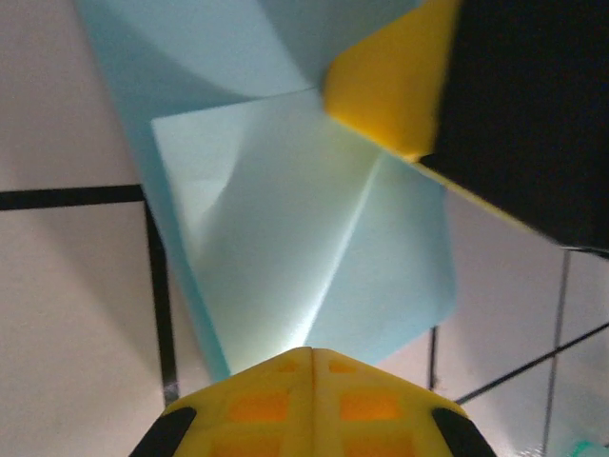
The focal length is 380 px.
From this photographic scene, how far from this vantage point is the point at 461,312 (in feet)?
0.512

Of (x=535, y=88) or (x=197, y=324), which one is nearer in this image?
(x=535, y=88)

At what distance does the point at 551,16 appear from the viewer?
66 mm

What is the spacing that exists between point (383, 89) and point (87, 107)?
0.211 feet

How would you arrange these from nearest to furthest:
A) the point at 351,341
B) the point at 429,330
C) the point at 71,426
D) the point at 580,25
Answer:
the point at 580,25 < the point at 71,426 < the point at 351,341 < the point at 429,330

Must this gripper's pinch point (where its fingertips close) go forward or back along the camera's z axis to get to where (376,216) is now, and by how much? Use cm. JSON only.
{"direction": "forward", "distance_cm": 3.1}

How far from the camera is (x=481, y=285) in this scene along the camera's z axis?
160mm

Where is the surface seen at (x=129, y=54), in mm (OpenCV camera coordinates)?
(-38, -38, 81)

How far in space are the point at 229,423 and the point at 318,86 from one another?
0.086 meters

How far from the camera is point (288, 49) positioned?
0.100 meters

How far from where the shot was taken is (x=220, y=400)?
0.067m

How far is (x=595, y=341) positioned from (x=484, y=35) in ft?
0.793

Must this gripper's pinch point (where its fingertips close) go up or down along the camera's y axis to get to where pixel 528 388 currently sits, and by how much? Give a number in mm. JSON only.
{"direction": "down", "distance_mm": 49}

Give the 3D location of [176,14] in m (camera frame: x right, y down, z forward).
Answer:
(-0.029, -0.049, 0.085)

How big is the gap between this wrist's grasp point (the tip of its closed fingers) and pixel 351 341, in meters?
0.037

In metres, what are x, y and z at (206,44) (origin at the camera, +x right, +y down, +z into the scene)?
(-0.023, -0.044, 0.089)

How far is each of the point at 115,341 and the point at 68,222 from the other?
0.030 m

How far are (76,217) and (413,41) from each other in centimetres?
8.1

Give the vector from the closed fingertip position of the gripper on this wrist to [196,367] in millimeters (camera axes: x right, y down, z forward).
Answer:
(-30, 3, 7)

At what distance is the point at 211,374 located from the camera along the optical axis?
10.3 cm

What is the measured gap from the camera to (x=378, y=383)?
0.239ft

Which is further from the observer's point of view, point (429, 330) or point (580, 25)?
point (429, 330)

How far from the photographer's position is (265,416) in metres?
0.073

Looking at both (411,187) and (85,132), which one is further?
(411,187)

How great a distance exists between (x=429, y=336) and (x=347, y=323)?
4.4cm

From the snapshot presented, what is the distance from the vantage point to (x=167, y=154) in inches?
3.49

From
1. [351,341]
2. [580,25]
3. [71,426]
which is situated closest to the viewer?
[580,25]
